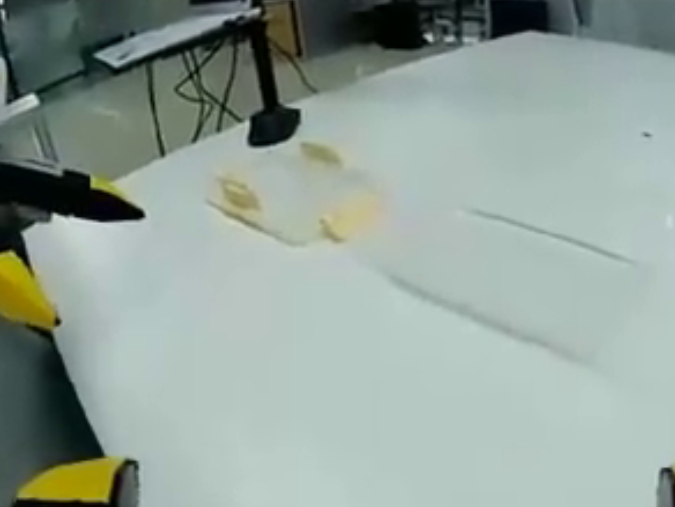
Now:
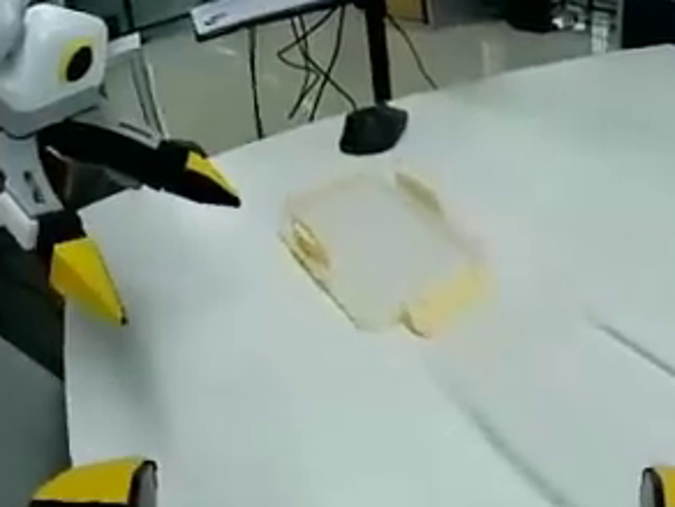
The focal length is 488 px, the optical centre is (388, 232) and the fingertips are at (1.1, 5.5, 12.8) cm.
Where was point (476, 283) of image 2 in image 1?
[379, 203]
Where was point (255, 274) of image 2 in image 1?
[188, 233]
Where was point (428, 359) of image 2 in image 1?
[352, 252]
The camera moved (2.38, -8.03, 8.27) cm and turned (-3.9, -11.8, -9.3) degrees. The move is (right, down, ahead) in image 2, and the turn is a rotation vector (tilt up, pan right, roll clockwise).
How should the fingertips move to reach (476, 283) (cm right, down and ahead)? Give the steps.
In image 1: (379, 203)
Lens distortion: small
With the camera's turn undone = (379, 203) rotated by (3.9, 11.8, 9.3) degrees = (488, 176)
Shift in y = 176 - 283 = -107 px
Pixels from centre = 176 - 232 = -56 px
Depth = (focal length * move down - pixels from centre * move ahead) / shift = (488 * (-8.03) - (-56) * 8.27) / (-107) = (-3918.64 - (-463.12)) / (-107) = -3455.52 / (-107) = 32.3 cm
Right of the camera = (x - centre x) * depth / focal length = (476 - 388) * 32.3 / 488 = 5.8 cm
Down from the camera = (y - centre y) * depth / focal length = (283 - 232) * 32.3 / 488 = 3.4 cm
Offset = (right, down, depth) - fingertips = (5.8, 3.4, 32.3) - (1.1, 5.5, 12.8) = (4.7, -2.1, 19.5) cm
If I closed now, would that point be between the fingertips? no
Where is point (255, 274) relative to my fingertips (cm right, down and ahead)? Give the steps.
In image 1: (188, 233)
Lens distortion: small
With the camera's turn undone = (188, 233) rotated by (3.9, 11.8, 9.3) degrees = (302, 178)
Shift in y = 178 - 274 = -96 px
Pixels from centre = 178 - 232 = -54 px
Depth = (focal length * move down - pixels from centre * move ahead) / shift = (488 * (-8.03) - (-54) * 8.27) / (-96) = (-3918.64 - (-446.58)) / (-96) = -3472.06 / (-96) = 36.2 cm
Right of the camera ≈ -10.2 cm
Down from the camera ≈ 3.2 cm
Offset = (right, down, depth) - fingertips = (-10.2, 3.2, 36.2) - (1.1, 5.5, 12.8) = (-11.3, -2.3, 23.4) cm
If I closed now, would that point be between the fingertips? no
